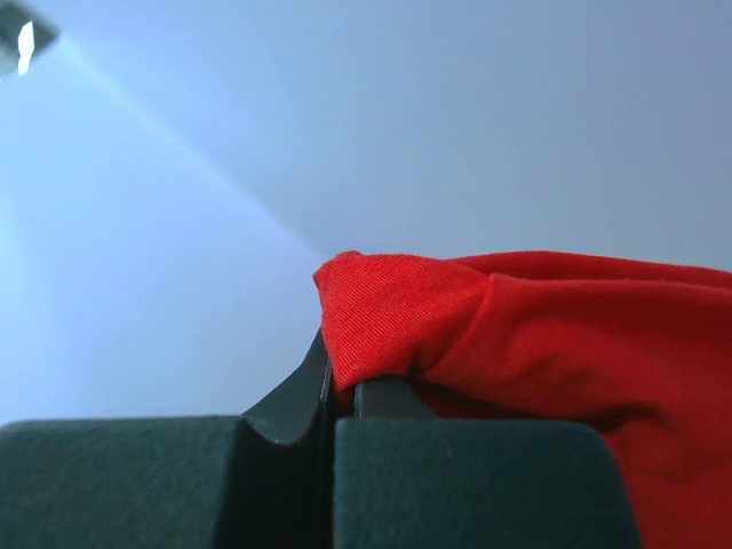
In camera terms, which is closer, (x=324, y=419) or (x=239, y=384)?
(x=324, y=419)

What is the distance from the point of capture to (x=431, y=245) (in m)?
0.745

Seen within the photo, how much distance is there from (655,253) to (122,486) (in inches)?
24.10

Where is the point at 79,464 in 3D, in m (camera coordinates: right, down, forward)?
(-0.021, 0.013, 0.032)

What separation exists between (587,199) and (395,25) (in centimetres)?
29.0

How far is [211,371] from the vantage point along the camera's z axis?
81.9 cm

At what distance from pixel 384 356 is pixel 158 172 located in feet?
2.702

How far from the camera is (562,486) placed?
0.098ft

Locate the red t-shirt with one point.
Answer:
[515,332]

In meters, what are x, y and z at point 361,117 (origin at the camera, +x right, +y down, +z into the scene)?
(-0.009, -0.211, 0.591)

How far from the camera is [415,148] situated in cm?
58.7

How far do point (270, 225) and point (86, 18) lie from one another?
0.446 m

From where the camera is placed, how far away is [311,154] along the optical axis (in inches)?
27.97

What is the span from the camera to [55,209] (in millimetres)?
706

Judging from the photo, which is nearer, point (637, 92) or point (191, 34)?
point (637, 92)

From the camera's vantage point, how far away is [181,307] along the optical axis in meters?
0.801

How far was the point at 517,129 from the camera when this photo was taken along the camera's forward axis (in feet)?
1.629

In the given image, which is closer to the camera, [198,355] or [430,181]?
[430,181]
